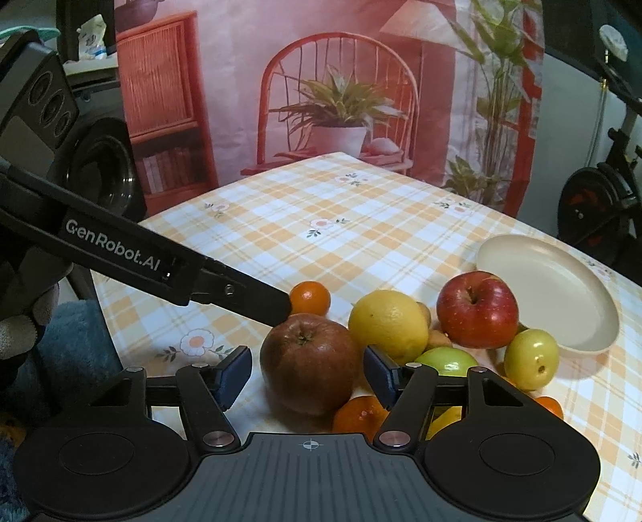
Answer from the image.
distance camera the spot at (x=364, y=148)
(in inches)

28 inches.

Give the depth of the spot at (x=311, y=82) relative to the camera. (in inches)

24 inches.

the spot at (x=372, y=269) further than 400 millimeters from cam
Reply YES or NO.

NO.

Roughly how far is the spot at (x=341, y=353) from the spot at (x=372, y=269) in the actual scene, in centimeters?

18 centimeters.

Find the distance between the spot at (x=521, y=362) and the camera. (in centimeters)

17 centimeters.

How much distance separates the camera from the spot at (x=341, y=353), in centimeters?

14 centimeters.

